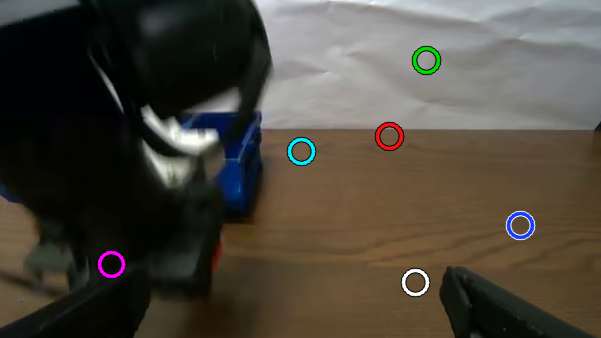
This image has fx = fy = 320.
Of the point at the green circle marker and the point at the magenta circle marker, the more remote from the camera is the point at the green circle marker.
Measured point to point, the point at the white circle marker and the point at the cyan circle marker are 30.0 cm apart.
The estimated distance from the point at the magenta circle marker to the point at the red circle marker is 51.4 cm.
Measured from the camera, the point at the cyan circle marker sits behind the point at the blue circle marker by 17.5 cm.
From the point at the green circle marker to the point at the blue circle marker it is 30.0 cm.
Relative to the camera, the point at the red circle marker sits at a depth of 58.7 cm.
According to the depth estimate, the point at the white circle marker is 30.0 cm from the camera.
